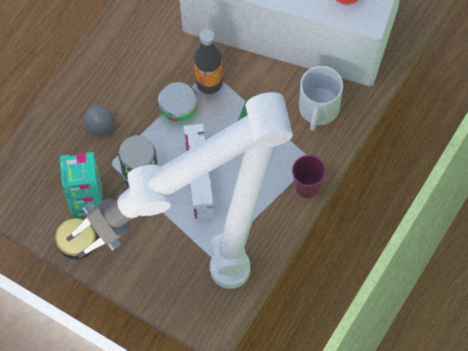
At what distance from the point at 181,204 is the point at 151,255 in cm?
13.2

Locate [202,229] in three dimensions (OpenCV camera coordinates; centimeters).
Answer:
(-6.7, 11.5, 323.8)

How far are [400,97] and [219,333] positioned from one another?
3.644 feet

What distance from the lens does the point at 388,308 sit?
3.41 m

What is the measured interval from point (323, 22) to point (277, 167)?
0.34 metres

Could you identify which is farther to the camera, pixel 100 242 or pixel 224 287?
pixel 224 287

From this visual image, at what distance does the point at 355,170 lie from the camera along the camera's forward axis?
12.898 ft

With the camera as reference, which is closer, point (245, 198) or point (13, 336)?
point (245, 198)

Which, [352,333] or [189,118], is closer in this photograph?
[352,333]

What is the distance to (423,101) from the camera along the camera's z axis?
4.00 metres

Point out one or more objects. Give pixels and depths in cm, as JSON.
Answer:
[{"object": "can", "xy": [76, 243], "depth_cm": 319.3}]

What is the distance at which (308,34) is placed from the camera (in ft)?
10.57

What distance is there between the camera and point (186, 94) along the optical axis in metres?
3.31

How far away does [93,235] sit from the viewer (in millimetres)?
3199

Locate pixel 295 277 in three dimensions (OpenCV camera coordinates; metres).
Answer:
(0.157, 0.258, 3.827)

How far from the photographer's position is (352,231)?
3.87 m

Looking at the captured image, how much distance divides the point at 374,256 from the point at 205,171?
135.3 centimetres

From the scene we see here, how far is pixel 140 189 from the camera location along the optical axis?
2630mm
